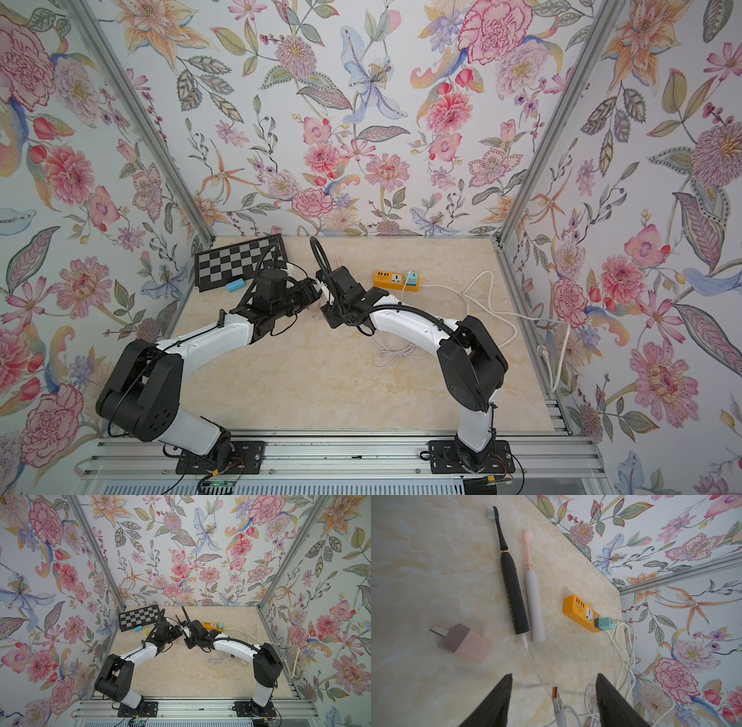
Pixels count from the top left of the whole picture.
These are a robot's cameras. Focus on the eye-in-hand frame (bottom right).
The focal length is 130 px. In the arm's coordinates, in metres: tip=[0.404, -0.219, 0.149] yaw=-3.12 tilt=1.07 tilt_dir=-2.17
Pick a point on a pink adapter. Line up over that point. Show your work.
Pink adapter: pixel (465, 642)
Spot straight below the gripper: (484, 668)
Offset right in the picture ≈ -0.038 m
Offset up in the picture ≈ 0.030 m
Picture right, in the arm's axes = (cos(yaw), sin(yaw)) = (cos(-3.12), sin(-3.12)) = (-1.000, -0.022)
Picture up, in the arm's axes = (-sin(yaw), cos(yaw)) = (0.022, -1.000)
Move = offset right × picture right + offset up × picture up = -0.038 × (-1.000, -0.022) + 0.030 × (0.022, -1.000) = (0.039, -0.029) m
Goal = tip + move = (0.404, -0.219) + (0.039, -0.029) = (0.443, -0.248) m
Length of the move = √(0.039² + (-0.029)²) = 0.049 m
Already lined up (within 0.02 m)? 0.049 ≥ 0.02, so no
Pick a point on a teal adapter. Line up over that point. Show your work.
Teal adapter: pixel (604, 623)
Spot straight below the gripper: (484, 668)
Offset right in the picture ≈ 0.273 m
Offset up in the picture ≈ 0.093 m
Picture right, in the arm's axes = (cos(yaw), sin(yaw)) = (cos(-3.12), sin(-3.12)) = (-1.000, -0.022)
Picture up, in the arm's axes = (-sin(yaw), cos(yaw)) = (0.022, -1.000)
Move = offset right × picture right + offset up × picture up = 0.273 × (-1.000, -0.022) + 0.093 × (0.022, -1.000) = (-0.271, -0.099) m
Goal = tip + move = (0.404, -0.219) + (-0.271, -0.099) = (0.133, -0.318) m
Length of the move = √((-0.271)² + (-0.099)²) = 0.289 m
Already lined up (within 0.02 m)? 0.289 ≥ 0.02, so no
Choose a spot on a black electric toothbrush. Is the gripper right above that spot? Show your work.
Black electric toothbrush: pixel (511, 591)
Spot straight below the gripper: (484, 668)
Offset right in the picture ≈ 0.017 m
Offset up in the picture ≈ 0.113 m
Picture right, in the arm's axes = (cos(yaw), sin(yaw)) = (cos(-3.12), sin(-3.12)) = (-1.000, -0.022)
Picture up, in the arm's axes = (-sin(yaw), cos(yaw)) = (0.022, -1.000)
Move = offset right × picture right + offset up × picture up = 0.017 × (-1.000, -0.022) + 0.113 × (0.022, -1.000) = (-0.015, -0.113) m
Goal = tip + move = (0.404, -0.219) + (-0.015, -0.113) = (0.389, -0.332) m
Length of the move = √((-0.015)² + (-0.113)²) = 0.114 m
Lined up (within 0.02 m)? 0.114 ≥ 0.02, so no
